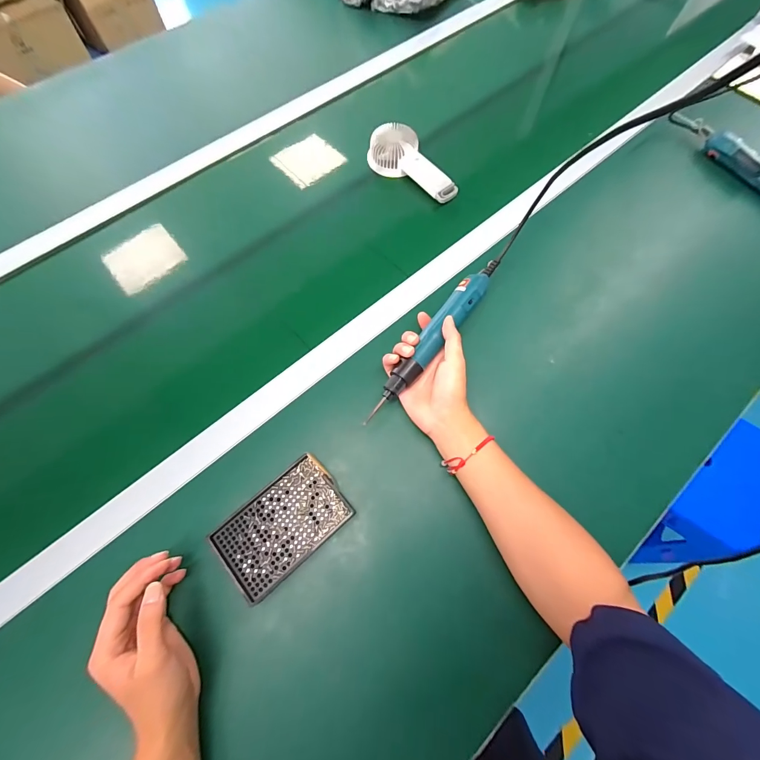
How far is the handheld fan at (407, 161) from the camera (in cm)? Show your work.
Opposite edges: (368, 147), (457, 189)
Physical size ≈ 16.4 cm
Size in pixels = √((457 − 368)² + (189 − 147)²) = 98 px
Focal length ≈ 350 px
Distance = focal length × physical size ÷ size in pixels = 350 × 16.4 ÷ 98 = 58.6 cm
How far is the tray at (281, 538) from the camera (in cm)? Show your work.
Opposite edges: (229, 573), (335, 483)
Physical size ≈ 16.2 cm
Size in pixels = √((335 − 229)² + (573 − 483)²) = 139 px
Distance = focal length × physical size ÷ size in pixels = 350 × 16.2 ÷ 139 = 40.8 cm
